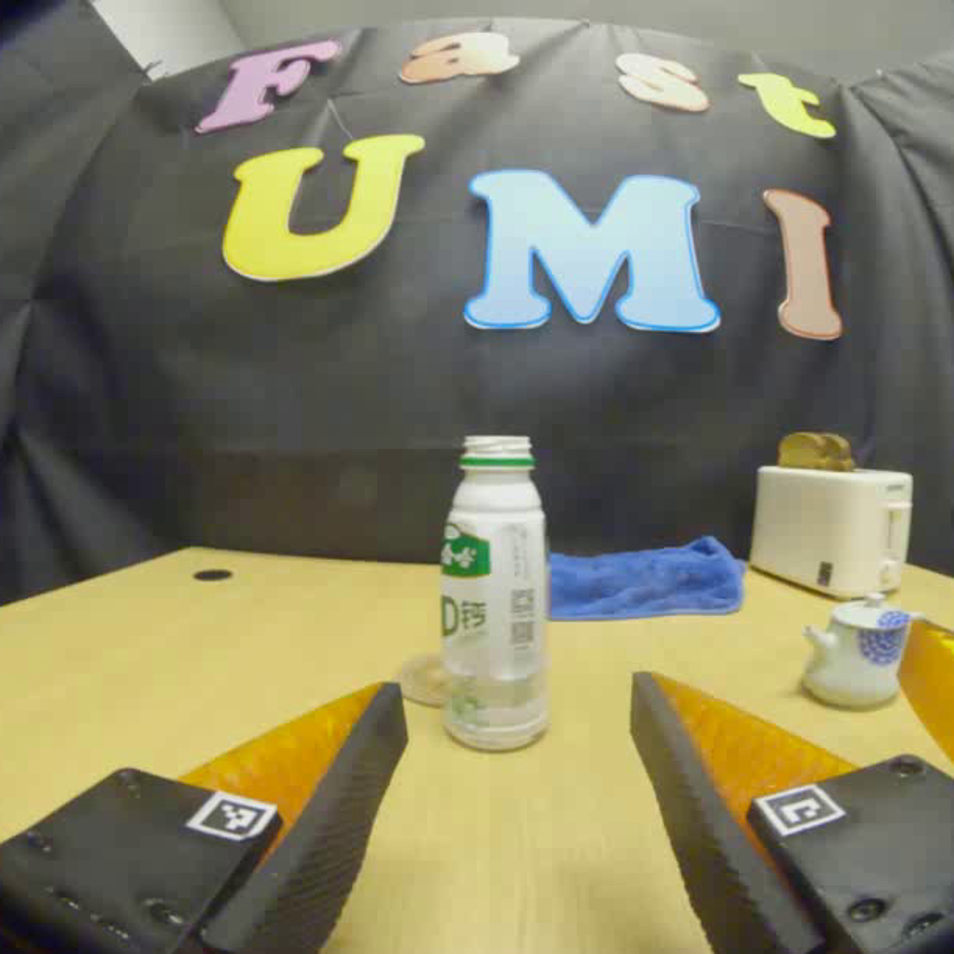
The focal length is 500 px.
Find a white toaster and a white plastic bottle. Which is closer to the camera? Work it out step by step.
White toaster: at (831, 518), depth: about 52.5 cm
White plastic bottle: at (491, 552), depth: about 26.1 cm
Comparison: 26.1 < 52.5
Closer to the camera: white plastic bottle
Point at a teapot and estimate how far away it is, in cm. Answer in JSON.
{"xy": [858, 646], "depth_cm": 26.3}
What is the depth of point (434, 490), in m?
0.710
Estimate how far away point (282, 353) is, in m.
0.685
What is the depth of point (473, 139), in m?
0.673
